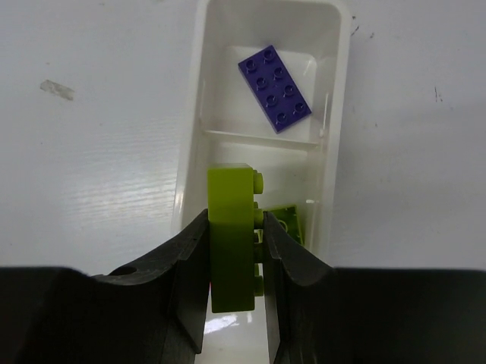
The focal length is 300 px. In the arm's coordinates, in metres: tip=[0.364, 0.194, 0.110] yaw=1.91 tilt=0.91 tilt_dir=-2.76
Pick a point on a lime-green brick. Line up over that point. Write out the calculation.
Lime-green brick: pixel (230, 199)
Where the gripper would land: (238, 218)
Gap right in the image ≈ -0.001 m
Gap up in the image ≈ 0.010 m
Image right, in the arm's axes = (cos(yaw), sin(yaw)) = (cos(1.91), sin(1.91)) = (-0.333, 0.943)
Image up, in the arm's axes = (-sin(yaw), cos(yaw)) = (-0.943, -0.333)
Move = gap right × image right + gap up × image up = -0.001 × (-0.333, 0.943) + 0.010 × (-0.943, -0.333) = (-0.009, -0.004) m
Target = tip + move = (0.364, 0.194) + (-0.009, -0.004) = (0.355, 0.190) m
Distance to move = √((-0.009)² + (-0.004)²) = 0.010 m
Lined up to begin with (within 0.02 m)? 0.010 < 0.02, so yes
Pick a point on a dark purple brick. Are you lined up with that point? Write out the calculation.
Dark purple brick: pixel (274, 88)
Where the gripper would land: (238, 218)
Gap right in the image ≈ 0.021 m
Gap up in the image ≈ 0.095 m
Image right, in the arm's axes = (cos(yaw), sin(yaw)) = (cos(1.91), sin(1.91)) = (-0.333, 0.943)
Image up, in the arm's axes = (-sin(yaw), cos(yaw)) = (-0.943, -0.333)
Move = gap right × image right + gap up × image up = 0.021 × (-0.333, 0.943) + 0.095 × (-0.943, -0.333) = (-0.097, -0.012) m
Target = tip + move = (0.364, 0.194) + (-0.097, -0.012) = (0.267, 0.182) m
Distance to move = √((-0.097)² + (-0.012)²) = 0.098 m
Lined up (within 0.02 m)? 0.098 ≥ 0.02, so no
